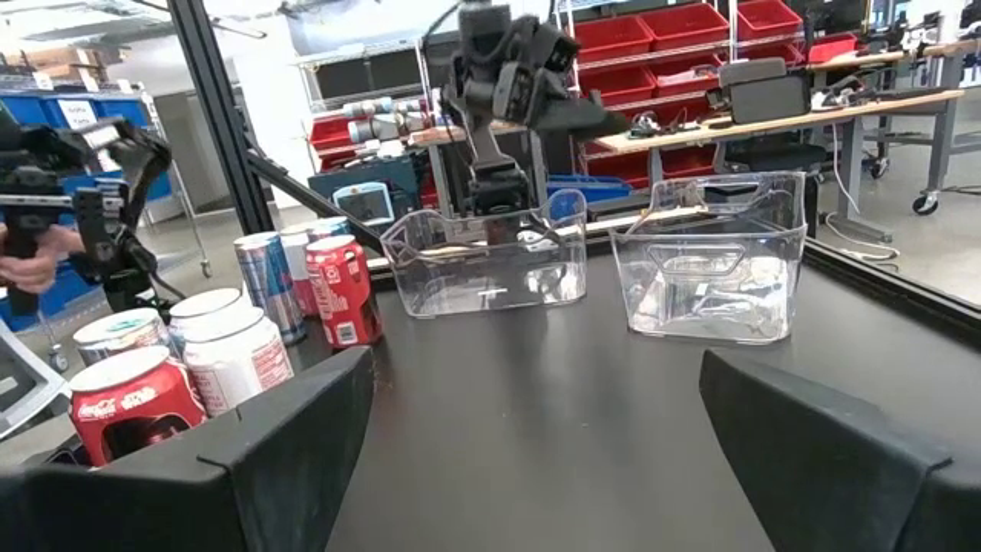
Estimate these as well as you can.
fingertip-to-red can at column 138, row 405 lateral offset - left by 22.4 cm
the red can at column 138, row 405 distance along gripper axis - 15.5 cm
